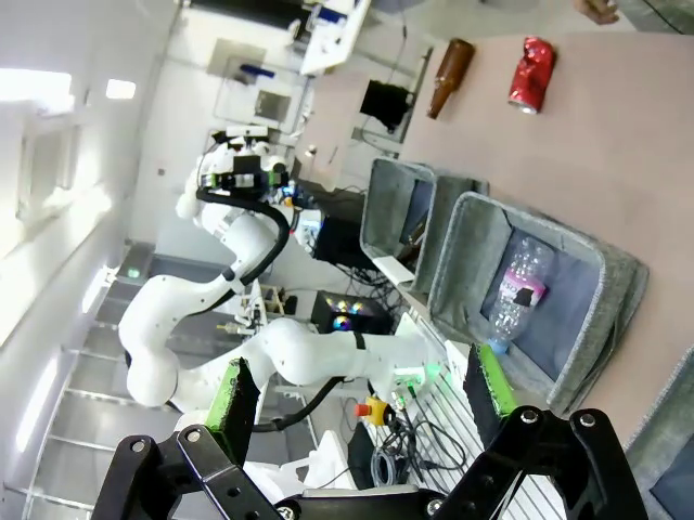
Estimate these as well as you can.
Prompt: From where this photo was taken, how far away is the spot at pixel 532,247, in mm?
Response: ~540mm.

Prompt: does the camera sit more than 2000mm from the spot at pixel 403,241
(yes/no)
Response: No.

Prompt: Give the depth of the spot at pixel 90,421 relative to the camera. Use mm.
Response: ~2734mm.

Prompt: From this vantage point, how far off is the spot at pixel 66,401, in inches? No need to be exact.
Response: ~108in.

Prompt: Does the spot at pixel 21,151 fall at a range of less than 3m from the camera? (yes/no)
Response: Yes.

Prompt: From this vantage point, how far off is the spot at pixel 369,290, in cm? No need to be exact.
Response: ~270cm.

